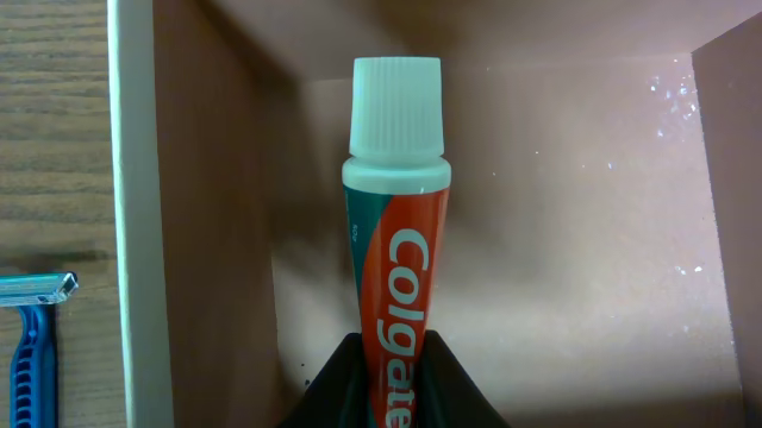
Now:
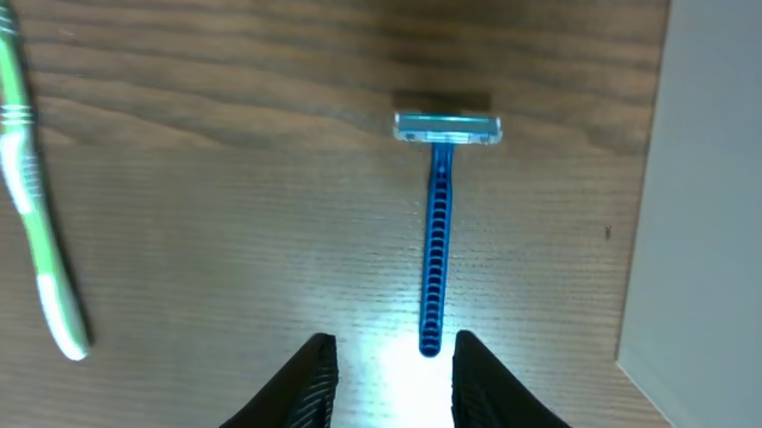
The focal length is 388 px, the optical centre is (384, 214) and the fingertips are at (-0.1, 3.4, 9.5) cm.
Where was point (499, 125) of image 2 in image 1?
[70, 276]
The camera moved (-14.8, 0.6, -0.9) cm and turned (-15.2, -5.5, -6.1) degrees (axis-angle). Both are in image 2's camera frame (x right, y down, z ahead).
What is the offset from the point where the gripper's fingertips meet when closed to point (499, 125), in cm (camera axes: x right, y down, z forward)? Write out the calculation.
Same point in image 1: (70, 276)
Lens distortion: small
With the camera's turn undone = (70, 276) rotated by (15.2, 5.5, 6.1) degrees = (127, 142)
Shift in x = 127 - 499 = -372 px
Pixels from centre = 127 - 384 = -257 px
Depth = (focal length * move right - pixels from centre * move ahead) / shift = (388 * (-14.8) - (-257) * (-0.9)) / (-372) = (-5742.4 - 231.3) / (-372) = -5973.7 / (-372) = 16.1 cm
Right of the camera = (x - centre x) * depth / focal length = (499 - 384) * 16.1 / 388 = 4.8 cm
Down from the camera = (y - centre y) * depth / focal length = (125 - 214) * 16.1 / 388 = -3.7 cm
Offset = (right, down, depth) - fingertips = (4.8, -3.7, 16.1) - (-0.1, 3.4, 9.5) = (4.9, -7.1, 6.6) cm
Would the fingertips close on that exact spot? no
